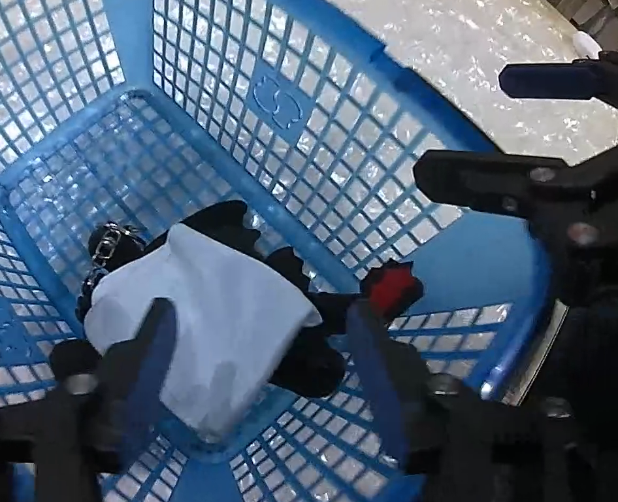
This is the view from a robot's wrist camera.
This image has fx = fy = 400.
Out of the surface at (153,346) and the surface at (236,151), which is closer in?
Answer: It looks like the surface at (153,346) is nearer.
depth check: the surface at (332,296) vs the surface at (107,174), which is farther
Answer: The surface at (107,174), I'd say.
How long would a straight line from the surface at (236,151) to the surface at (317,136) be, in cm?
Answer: Around 6.8 cm, point to point.
